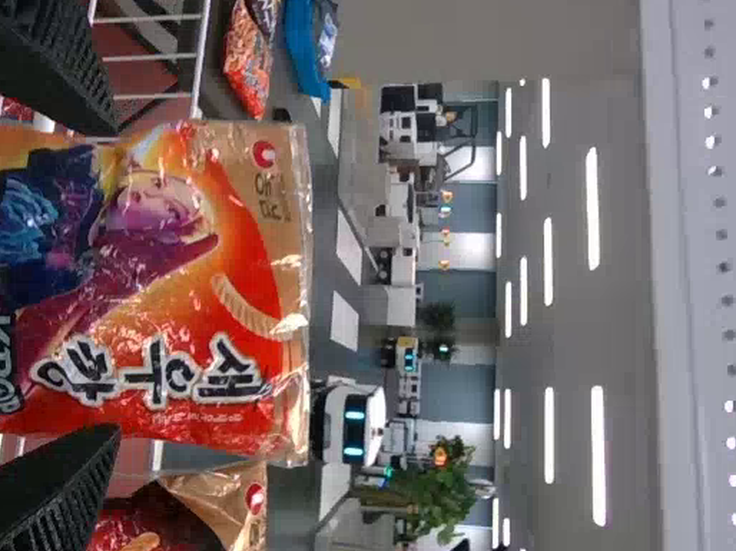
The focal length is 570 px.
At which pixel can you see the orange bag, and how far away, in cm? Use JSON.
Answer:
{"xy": [166, 294], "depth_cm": 22.5}

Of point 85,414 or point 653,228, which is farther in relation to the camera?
point 653,228

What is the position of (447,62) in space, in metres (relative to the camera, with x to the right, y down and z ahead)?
(0.298, -0.805, 2.136)

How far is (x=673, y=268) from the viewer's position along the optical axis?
274 mm

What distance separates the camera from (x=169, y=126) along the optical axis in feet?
0.822

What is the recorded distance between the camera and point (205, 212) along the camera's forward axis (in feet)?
0.791

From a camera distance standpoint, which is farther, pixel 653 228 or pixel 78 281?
pixel 653 228

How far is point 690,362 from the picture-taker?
26.5 cm

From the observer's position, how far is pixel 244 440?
0.806 ft

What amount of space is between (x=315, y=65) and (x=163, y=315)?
1423mm

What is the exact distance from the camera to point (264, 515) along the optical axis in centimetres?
27.3

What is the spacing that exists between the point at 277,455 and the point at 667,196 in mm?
227

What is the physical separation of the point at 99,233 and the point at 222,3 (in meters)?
0.942

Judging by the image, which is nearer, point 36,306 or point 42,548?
point 42,548

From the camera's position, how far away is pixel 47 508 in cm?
10.6

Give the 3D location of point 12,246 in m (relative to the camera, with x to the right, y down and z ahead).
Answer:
(-0.135, -0.011, 0.207)

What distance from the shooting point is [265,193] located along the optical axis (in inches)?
10.47

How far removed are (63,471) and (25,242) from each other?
0.413 ft
